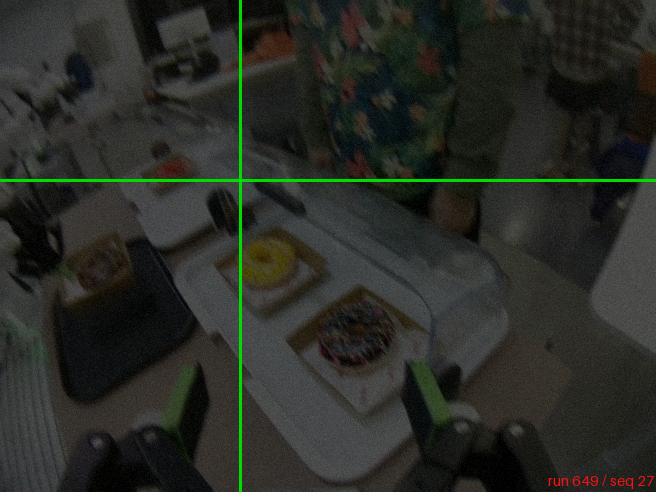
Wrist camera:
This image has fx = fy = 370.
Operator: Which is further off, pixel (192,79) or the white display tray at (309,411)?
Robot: pixel (192,79)
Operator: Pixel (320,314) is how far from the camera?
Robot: 18.7 inches
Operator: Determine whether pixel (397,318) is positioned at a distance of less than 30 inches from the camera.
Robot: yes
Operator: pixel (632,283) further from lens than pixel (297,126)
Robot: no
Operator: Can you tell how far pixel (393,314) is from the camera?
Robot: 18.2 inches
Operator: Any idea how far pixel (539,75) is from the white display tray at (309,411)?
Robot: 195.0 inches
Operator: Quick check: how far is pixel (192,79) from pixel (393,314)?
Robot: 79.0 inches
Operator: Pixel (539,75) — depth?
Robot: 148.8 inches
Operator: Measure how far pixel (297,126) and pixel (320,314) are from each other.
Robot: 89.4 inches
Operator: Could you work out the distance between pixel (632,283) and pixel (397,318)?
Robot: 15.6 inches
